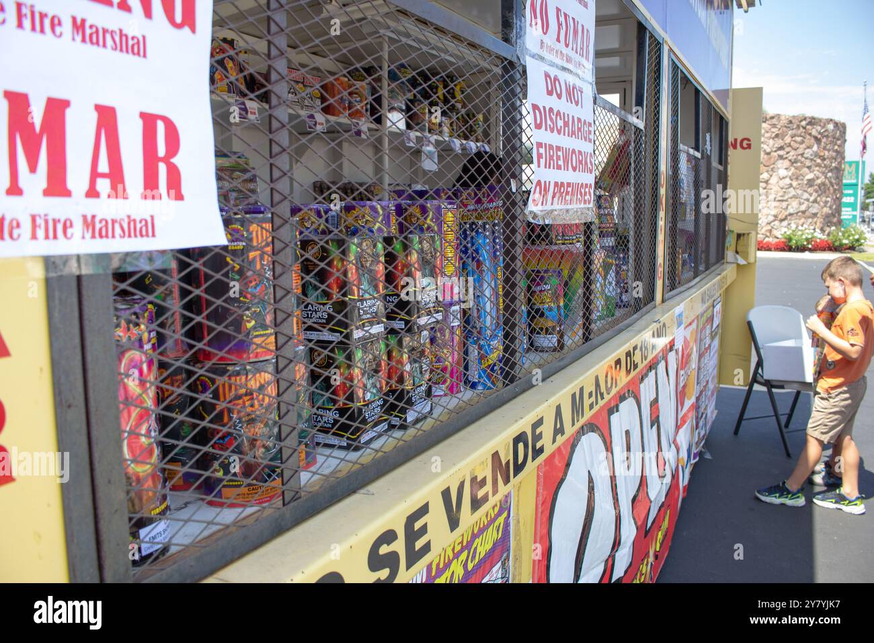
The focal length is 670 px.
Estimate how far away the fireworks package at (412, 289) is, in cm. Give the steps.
Edge pixels: (411, 234), (412, 332)
True span ≈ 28.4 cm
Apparent span = √((412 − 411)² + (332 − 234)²) = 98 px
Depth = focal length × true span / apparent span = 670 × 28.4 / 98 = 194.2 cm
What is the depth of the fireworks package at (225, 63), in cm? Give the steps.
Edge pixels: (227, 37), (227, 95)
True span ≈ 18.3 cm
Apparent span = 95 − 37 = 58 px
Depth = focal length × true span / apparent span = 670 × 18.3 / 58 = 211.4 cm
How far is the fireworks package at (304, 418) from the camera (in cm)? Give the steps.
Edge pixels: (299, 354), (309, 470)
True span ≈ 26.7 cm
Apparent span = √((309 − 299)² + (470 − 354)²) = 116 px
Depth = focal length × true span / apparent span = 670 × 26.7 / 116 = 154.2 cm
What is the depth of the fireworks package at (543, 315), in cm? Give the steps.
Edge pixels: (544, 268), (544, 352)
True span ≈ 34.8 cm
Apparent span = 352 − 268 = 84 px
Depth = focal length × true span / apparent span = 670 × 34.8 / 84 = 277.6 cm
